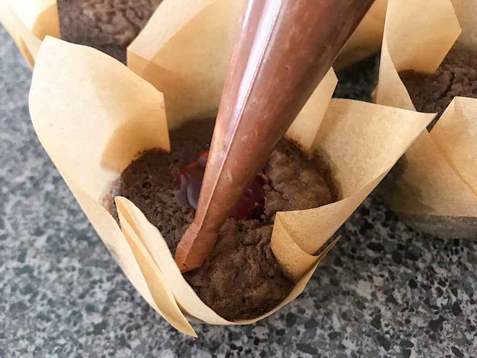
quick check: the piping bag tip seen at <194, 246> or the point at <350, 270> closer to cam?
The piping bag tip seen at <194, 246>.
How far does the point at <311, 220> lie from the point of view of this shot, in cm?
Around 18.5 cm.
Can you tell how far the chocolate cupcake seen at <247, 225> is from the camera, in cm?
Around 21.3 cm.
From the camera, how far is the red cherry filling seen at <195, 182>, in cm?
Around 22.3 cm.
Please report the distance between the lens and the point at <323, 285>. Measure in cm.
Around 22.6 cm.
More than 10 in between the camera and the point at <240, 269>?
No.
